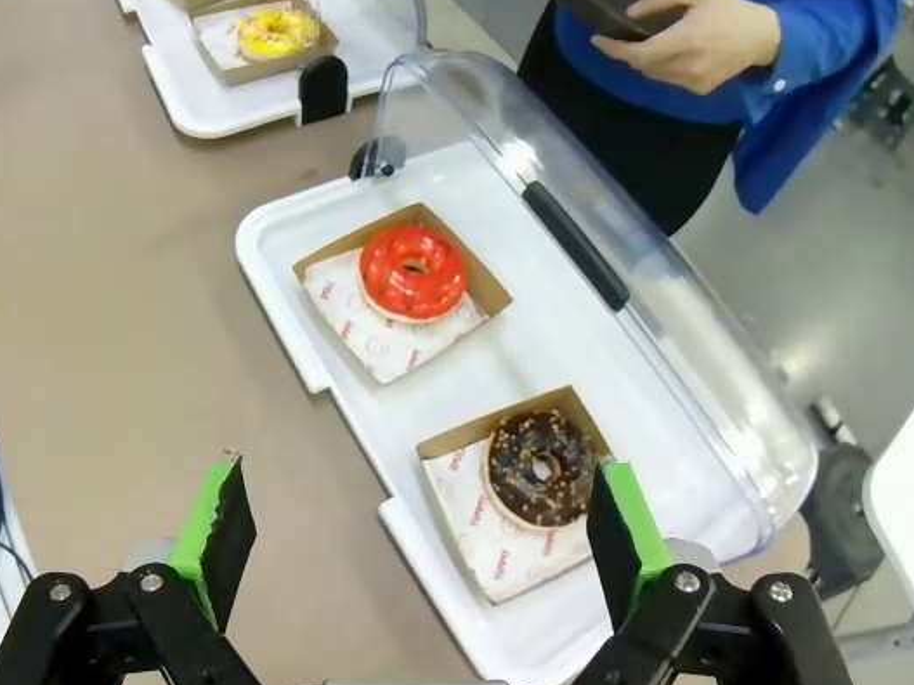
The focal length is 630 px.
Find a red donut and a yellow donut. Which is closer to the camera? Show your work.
Red donut: pixel (411, 267), depth ≈ 52.4 cm
Yellow donut: pixel (273, 33), depth ≈ 67.2 cm
Depths: 52.4 < 67.2
Answer: red donut
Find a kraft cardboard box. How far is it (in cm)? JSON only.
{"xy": [507, 557], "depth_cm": 43.1}
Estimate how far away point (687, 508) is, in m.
0.48
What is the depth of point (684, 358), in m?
0.34
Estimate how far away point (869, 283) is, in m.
2.02
